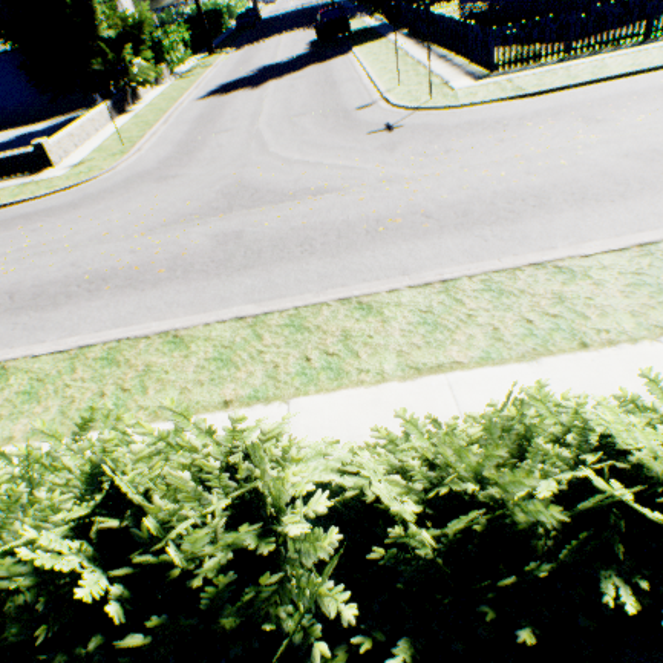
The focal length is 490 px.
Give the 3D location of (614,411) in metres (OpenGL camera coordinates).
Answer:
(1.92, -0.55, -3.30)

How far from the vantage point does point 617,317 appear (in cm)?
563

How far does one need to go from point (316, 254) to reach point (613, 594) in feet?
22.1

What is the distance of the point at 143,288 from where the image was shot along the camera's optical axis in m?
8.75

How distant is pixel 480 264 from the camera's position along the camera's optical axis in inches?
290

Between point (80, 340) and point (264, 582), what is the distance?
20.2 ft

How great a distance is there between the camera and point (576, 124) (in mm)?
11553

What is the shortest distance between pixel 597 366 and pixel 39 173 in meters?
18.9

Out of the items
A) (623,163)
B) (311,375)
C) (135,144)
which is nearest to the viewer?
(311,375)

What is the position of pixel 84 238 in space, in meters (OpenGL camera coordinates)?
(-5.67, 2.11, -11.43)

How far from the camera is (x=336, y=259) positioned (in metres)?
8.31

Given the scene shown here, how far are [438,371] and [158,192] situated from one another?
10.6 meters

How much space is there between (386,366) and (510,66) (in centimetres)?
1540

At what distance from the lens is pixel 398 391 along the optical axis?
5.28 metres

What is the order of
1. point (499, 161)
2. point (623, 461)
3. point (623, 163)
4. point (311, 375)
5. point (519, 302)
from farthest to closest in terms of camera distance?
point (499, 161) > point (623, 163) > point (519, 302) > point (311, 375) > point (623, 461)

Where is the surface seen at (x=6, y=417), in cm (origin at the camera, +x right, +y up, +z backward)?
(-415, -111, -615)

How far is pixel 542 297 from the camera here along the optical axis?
20.3 feet

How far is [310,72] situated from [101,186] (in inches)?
558

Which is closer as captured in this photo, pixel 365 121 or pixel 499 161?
pixel 499 161

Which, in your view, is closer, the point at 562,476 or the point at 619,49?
the point at 562,476

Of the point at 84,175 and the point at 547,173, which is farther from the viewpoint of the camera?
the point at 84,175

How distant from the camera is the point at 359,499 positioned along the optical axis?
3.44 metres

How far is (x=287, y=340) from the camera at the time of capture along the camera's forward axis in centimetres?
643
